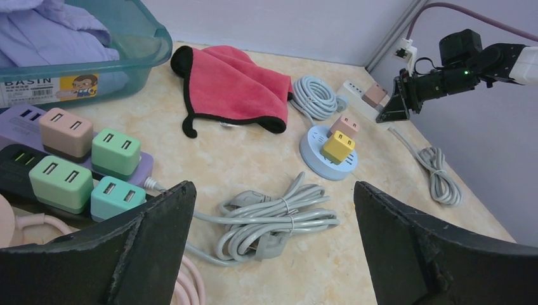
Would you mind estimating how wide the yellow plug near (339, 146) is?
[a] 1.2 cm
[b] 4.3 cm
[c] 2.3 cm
[b]

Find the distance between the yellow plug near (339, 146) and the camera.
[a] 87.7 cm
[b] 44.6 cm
[b]

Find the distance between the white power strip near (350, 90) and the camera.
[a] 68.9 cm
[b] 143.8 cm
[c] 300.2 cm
[a]

